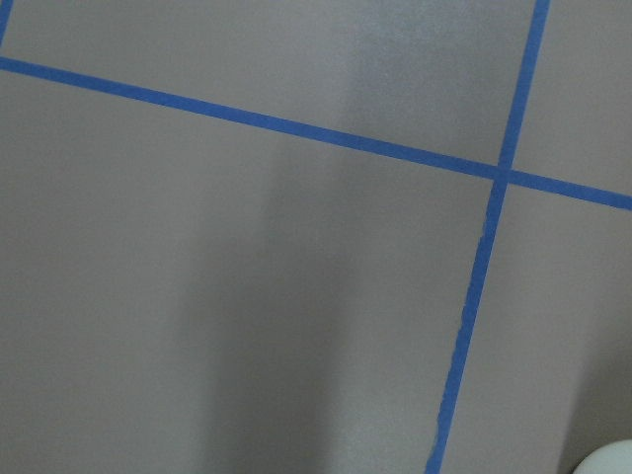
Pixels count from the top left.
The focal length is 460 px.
Q1. Tell me how far into the scene the surface at (47,158) sits, measured from the camera. Give it in cm. No need to be exact. Reply in plain English.
A1. It's roughly 35 centimeters from the lens.

Q2. How far is the surface at (460,169) located from the surface at (47,158) (cm)? No need to be exact. Reply in plain English.
A2. Roughly 31 centimeters in a straight line.

Q3. Please report the distance between the lens and the surface at (478,111). Give it in cm. No need to be exact. Reply in plain English.
A3. Roughly 33 centimeters.

